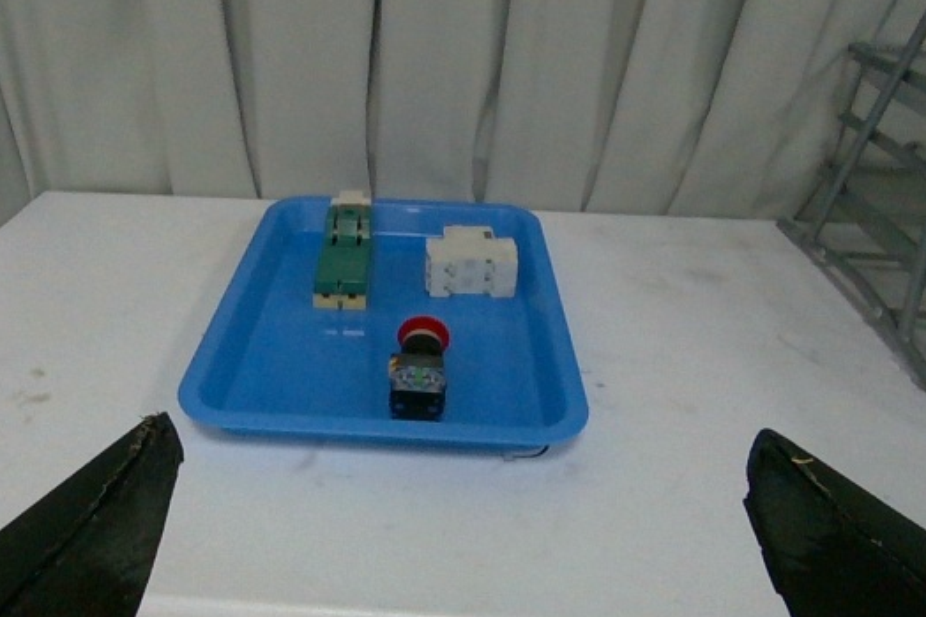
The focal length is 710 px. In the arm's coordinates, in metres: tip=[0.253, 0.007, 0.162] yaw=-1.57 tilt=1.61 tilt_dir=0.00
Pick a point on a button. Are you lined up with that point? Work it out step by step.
Button: pixel (419, 368)
Spot straight below the gripper: below the image
Error right in the image ≈ 0.019 m
Error up in the image ≈ 0.315 m
Image right, in the arm's axes = (cos(yaw), sin(yaw)) = (cos(-1.57), sin(-1.57)) = (0.001, -1.000)
Image up, in the arm's axes = (-sin(yaw), cos(yaw)) = (1.000, 0.001)
Move = error right · image right + error up · image up = 0.019 · (0.001, -1.000) + 0.315 · (1.000, 0.001) = (0.315, -0.019) m
Goal = tip + move = (0.253, 0.007) + (0.315, -0.019) = (0.568, -0.012) m
Distance to move = √(0.315² + (-0.019)²) = 0.316 m
Lined up (within 0.02 m)? 0.316 ≥ 0.02, so no
